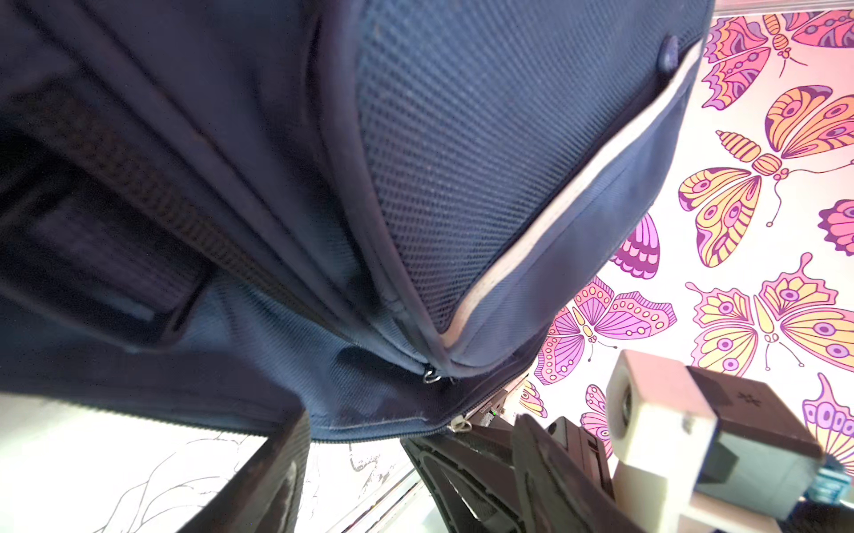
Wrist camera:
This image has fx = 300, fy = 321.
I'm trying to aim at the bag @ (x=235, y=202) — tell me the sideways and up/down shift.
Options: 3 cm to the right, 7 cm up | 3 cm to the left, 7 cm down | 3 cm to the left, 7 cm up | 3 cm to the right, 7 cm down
3 cm to the left, 7 cm up
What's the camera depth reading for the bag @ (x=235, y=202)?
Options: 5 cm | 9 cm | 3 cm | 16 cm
5 cm
